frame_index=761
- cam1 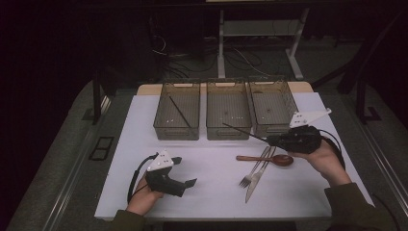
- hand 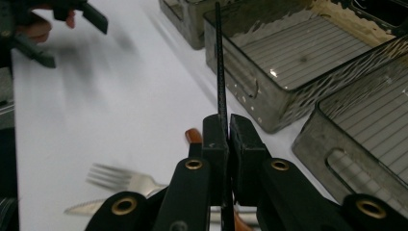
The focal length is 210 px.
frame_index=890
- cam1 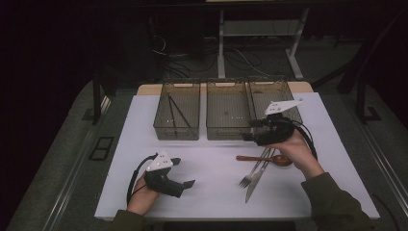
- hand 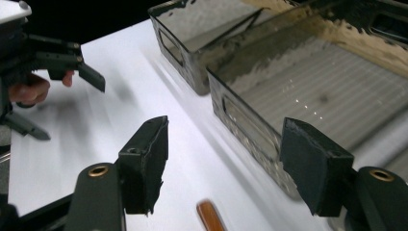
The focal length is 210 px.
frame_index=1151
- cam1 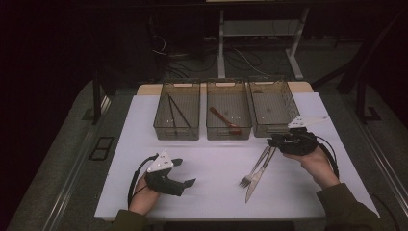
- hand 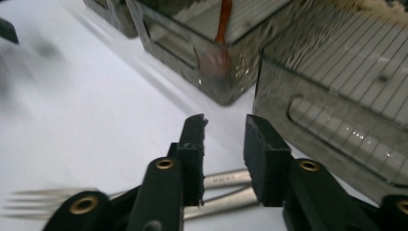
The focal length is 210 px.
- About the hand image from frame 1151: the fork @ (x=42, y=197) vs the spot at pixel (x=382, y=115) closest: spot at pixel (x=382, y=115)
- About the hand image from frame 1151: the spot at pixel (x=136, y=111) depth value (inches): 8.7
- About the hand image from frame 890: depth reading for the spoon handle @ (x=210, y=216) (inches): 7.7
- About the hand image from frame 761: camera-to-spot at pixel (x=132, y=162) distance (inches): 9.1
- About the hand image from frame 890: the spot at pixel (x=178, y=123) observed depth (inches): 11.0
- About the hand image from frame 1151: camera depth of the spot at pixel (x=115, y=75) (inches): 10.1
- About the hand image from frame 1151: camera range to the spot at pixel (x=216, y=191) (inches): 6.6
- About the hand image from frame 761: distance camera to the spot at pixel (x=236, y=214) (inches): 7.4
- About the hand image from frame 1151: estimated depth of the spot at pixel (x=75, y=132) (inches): 8.4
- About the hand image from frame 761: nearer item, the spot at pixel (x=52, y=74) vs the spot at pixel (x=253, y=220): spot at pixel (x=253, y=220)
